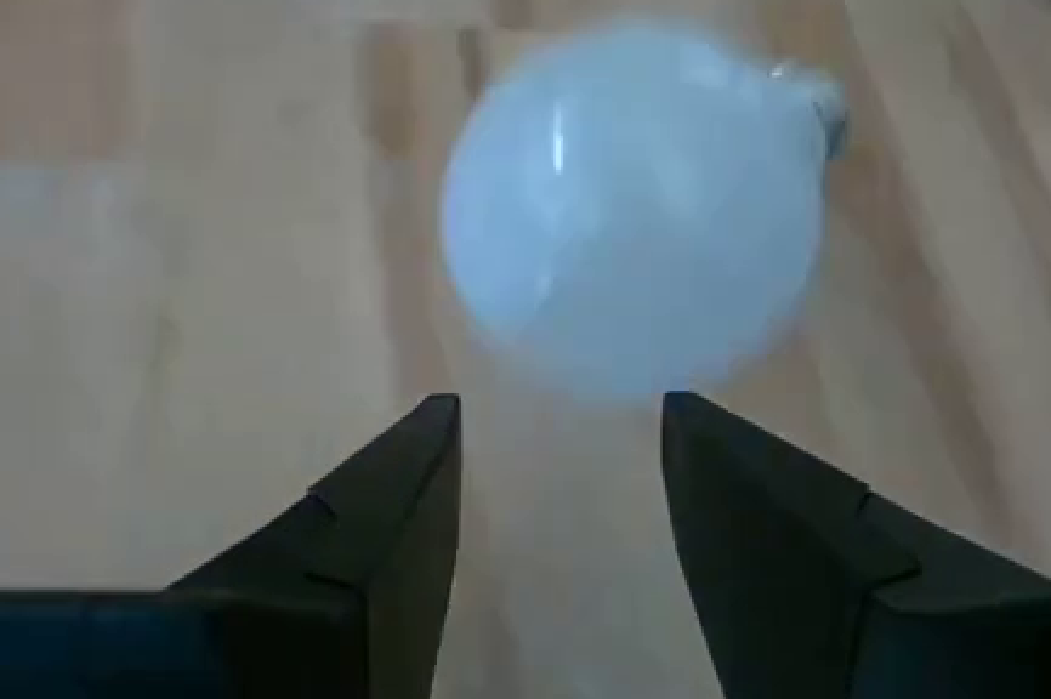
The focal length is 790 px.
Width across the bulb near (632,190), please. In cm, please. Just the number. 8.2
What depth would a depth sensor at the camera report for the bulb near (632,190)? In cm, please. Just the number. 17.3
